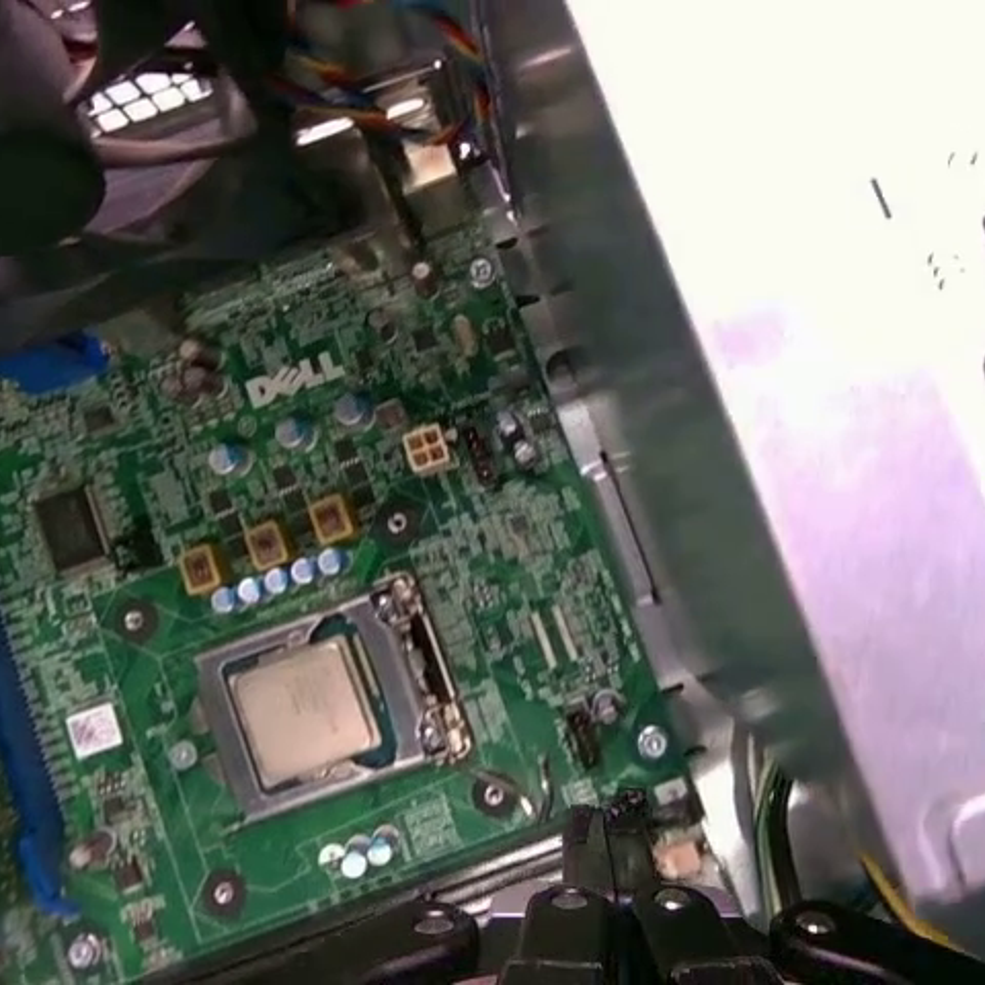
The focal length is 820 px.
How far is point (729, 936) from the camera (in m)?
0.10
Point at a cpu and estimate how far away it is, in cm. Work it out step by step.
Location: (310, 708)
Opposite edges: (282, 651), (324, 769)
Apparent size = √((324 − 282)² + (769 − 651)²) = 125 px
Actual size ≈ 3.2 cm
Depth = focal length × actual size ÷ apparent size = 820 × 3.2 ÷ 125 = 21.0 cm
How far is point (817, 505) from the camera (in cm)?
7.3
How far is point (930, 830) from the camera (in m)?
0.07
